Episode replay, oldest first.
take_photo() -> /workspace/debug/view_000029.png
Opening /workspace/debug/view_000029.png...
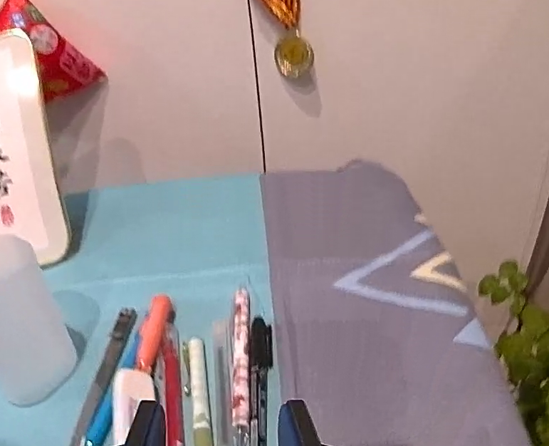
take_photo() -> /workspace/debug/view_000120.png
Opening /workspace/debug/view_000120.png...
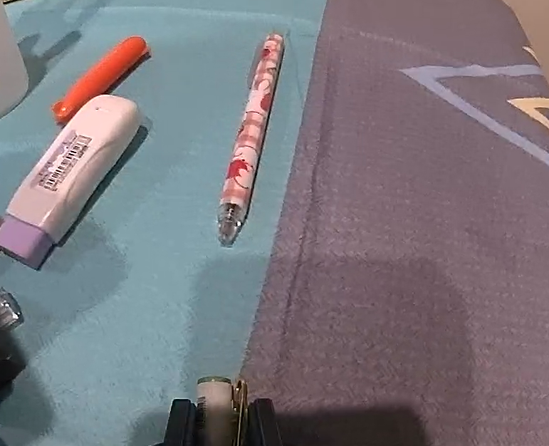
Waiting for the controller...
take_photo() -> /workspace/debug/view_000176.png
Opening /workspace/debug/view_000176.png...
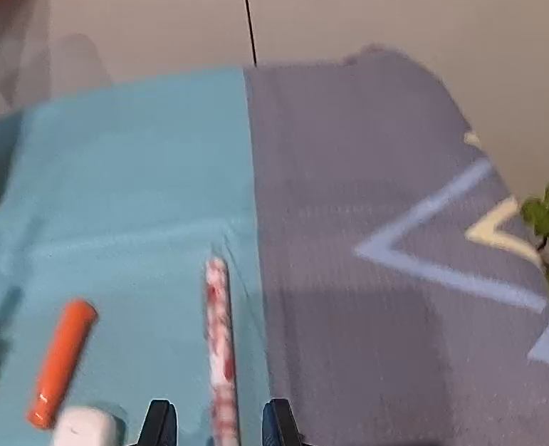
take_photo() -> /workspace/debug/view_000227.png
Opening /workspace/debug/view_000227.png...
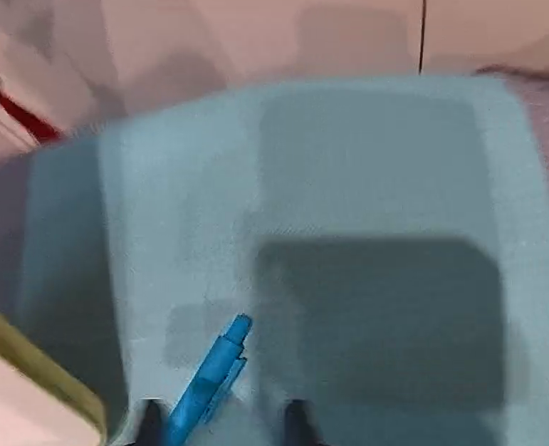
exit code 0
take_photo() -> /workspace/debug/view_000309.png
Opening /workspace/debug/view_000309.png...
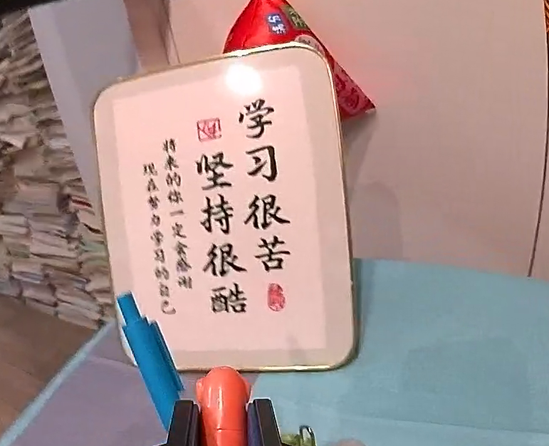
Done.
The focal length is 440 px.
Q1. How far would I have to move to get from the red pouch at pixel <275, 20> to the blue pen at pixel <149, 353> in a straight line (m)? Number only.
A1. 0.445

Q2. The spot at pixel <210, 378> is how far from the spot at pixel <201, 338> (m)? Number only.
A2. 0.218

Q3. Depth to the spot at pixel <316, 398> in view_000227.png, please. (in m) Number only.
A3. 0.149

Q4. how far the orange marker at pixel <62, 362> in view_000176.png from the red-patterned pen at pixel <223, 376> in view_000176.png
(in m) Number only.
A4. 0.078

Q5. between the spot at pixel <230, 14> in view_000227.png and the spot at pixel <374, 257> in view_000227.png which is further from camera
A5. spot at pixel <230, 14> in view_000227.png

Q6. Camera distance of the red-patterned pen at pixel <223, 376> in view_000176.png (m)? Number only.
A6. 0.175

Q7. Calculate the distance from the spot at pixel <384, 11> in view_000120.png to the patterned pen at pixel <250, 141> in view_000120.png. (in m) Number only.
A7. 0.172

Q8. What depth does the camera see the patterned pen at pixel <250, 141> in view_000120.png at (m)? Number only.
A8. 0.174

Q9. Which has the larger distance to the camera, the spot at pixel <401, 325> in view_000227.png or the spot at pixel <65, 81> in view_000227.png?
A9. spot at pixel <65, 81> in view_000227.png

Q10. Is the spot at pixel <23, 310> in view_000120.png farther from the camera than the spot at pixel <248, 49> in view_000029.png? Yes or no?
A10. No

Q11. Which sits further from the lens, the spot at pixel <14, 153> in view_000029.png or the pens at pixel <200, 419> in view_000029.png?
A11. spot at pixel <14, 153> in view_000029.png

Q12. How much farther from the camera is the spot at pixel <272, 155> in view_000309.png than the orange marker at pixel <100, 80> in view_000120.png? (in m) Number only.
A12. 0.120

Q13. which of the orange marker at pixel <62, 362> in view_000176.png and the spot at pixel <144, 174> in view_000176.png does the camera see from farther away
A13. spot at pixel <144, 174> in view_000176.png

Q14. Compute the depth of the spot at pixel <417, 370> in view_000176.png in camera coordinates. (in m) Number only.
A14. 0.179

